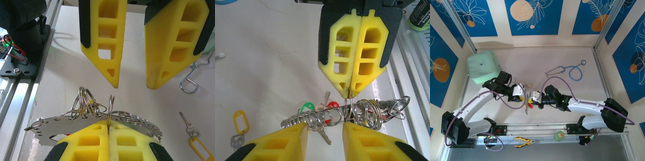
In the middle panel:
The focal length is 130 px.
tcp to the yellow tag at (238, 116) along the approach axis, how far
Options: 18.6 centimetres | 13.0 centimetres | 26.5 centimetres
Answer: 13.0 centimetres
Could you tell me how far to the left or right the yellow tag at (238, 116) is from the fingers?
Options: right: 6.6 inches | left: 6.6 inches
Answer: left: 6.6 inches
